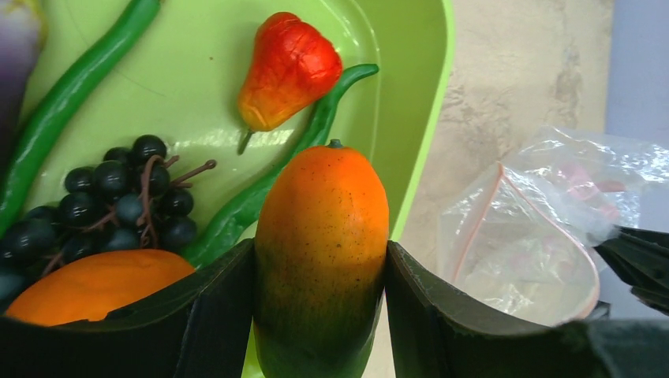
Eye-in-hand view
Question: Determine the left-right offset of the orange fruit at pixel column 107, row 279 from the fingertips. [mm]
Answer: left: 91 mm

